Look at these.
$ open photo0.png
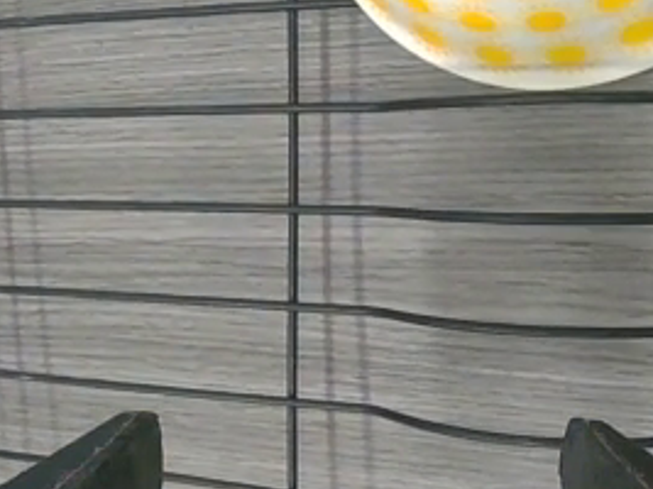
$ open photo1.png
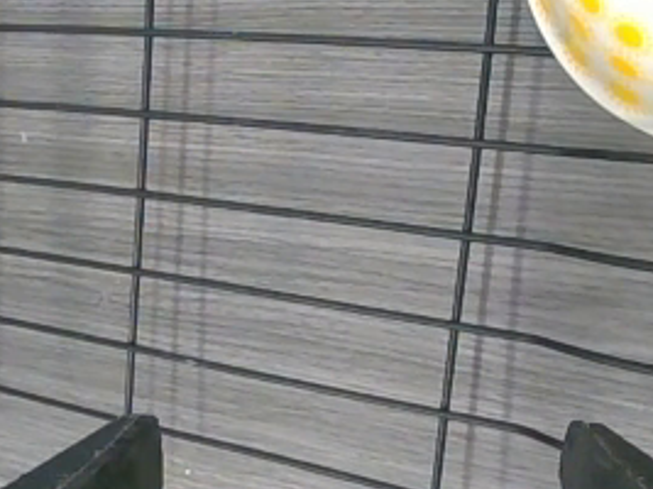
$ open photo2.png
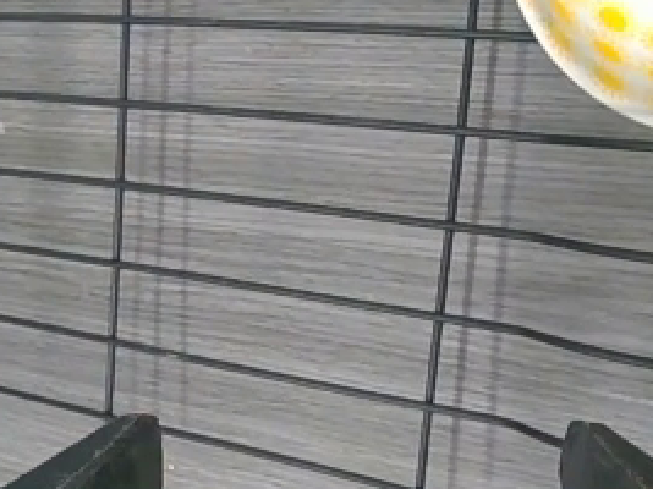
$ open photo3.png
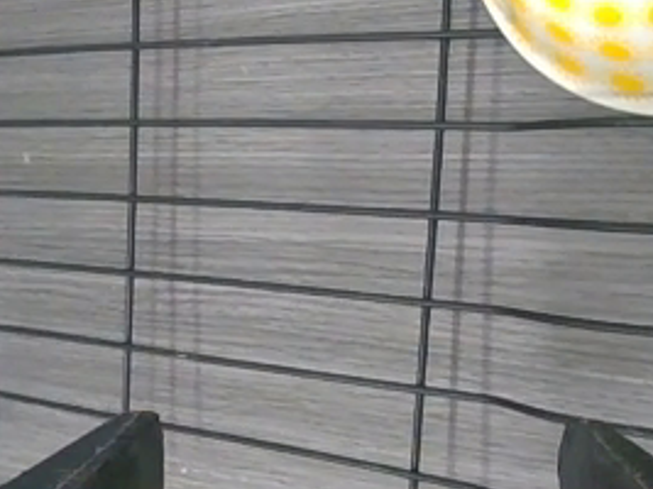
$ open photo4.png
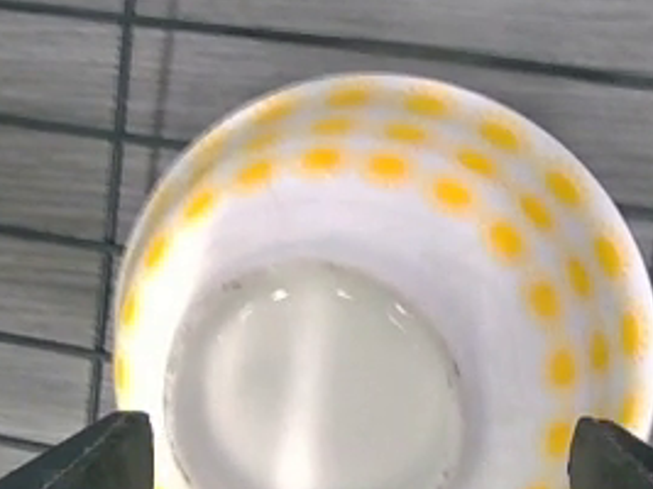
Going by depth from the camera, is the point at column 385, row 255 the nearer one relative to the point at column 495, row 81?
Yes.
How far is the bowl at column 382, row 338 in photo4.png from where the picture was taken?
The estimated depth of the bowl at column 382, row 338 in photo4.png from the camera is 15.8 centimeters.
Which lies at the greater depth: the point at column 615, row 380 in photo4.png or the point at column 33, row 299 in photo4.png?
Depth comparison of the point at column 615, row 380 in photo4.png and the point at column 33, row 299 in photo4.png: the farther is the point at column 33, row 299 in photo4.png.
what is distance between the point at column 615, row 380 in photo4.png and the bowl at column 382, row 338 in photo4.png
The distance from the point at column 615, row 380 in photo4.png to the bowl at column 382, row 338 in photo4.png is 4.3 centimeters.
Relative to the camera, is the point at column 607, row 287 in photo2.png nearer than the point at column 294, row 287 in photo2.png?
Yes.
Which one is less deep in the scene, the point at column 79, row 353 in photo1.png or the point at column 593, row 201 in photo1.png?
Of the point at column 79, row 353 in photo1.png and the point at column 593, row 201 in photo1.png, the camera is closer to the point at column 593, row 201 in photo1.png.
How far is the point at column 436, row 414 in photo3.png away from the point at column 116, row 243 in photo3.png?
Going straight from the point at column 436, row 414 in photo3.png to the point at column 116, row 243 in photo3.png covers 14.7 centimeters.
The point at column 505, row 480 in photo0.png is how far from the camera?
As far as I can tell, the point at column 505, row 480 in photo0.png is 26.4 centimeters from the camera.
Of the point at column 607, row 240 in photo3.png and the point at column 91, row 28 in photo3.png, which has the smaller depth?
Comparing the point at column 607, row 240 in photo3.png with the point at column 91, row 28 in photo3.png, the nearer to the camera is the point at column 607, row 240 in photo3.png.
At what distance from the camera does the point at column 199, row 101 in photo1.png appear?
As far as I can tell, the point at column 199, row 101 in photo1.png is 33.9 centimeters from the camera.
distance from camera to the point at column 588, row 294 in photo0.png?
The camera is separated from the point at column 588, row 294 in photo0.png by 24.9 centimeters.
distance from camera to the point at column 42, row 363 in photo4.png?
The depth of the point at column 42, row 363 in photo4.png is 25.7 centimeters.
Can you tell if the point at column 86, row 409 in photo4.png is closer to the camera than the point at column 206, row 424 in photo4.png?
No.
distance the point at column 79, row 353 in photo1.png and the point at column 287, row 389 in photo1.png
Measured point to point, the point at column 79, row 353 in photo1.png and the point at column 287, row 389 in photo1.png are 9.3 centimeters apart.
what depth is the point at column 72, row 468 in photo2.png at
The z-distance from the camera to the point at column 72, row 468 in photo2.png is 11.6 centimeters.
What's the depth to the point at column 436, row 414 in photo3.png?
The point at column 436, row 414 in photo3.png is at a depth of 30.9 centimeters.
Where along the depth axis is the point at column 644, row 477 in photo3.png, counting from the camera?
Relative to the camera, the point at column 644, row 477 in photo3.png sits at a depth of 10.9 centimeters.
